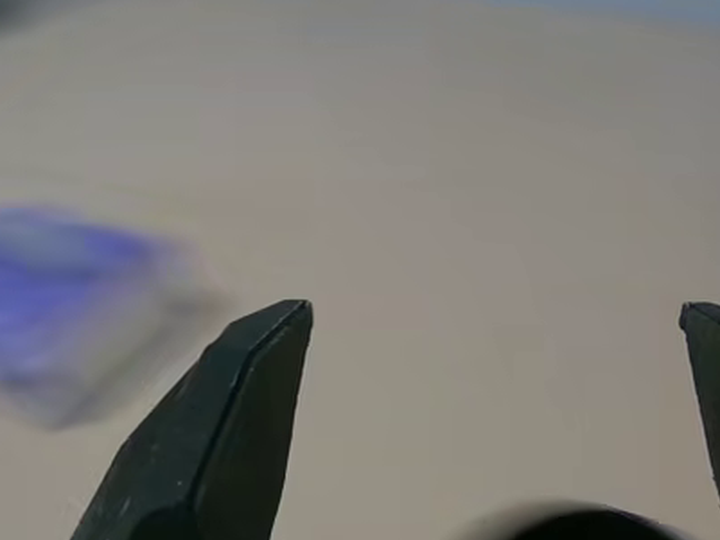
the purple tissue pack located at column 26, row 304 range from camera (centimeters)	37.0
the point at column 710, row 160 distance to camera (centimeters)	58.8
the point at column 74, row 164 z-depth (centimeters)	61.7
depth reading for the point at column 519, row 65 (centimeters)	77.9
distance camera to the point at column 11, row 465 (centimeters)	36.2
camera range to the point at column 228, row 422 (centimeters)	8.9
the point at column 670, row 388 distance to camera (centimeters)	37.8
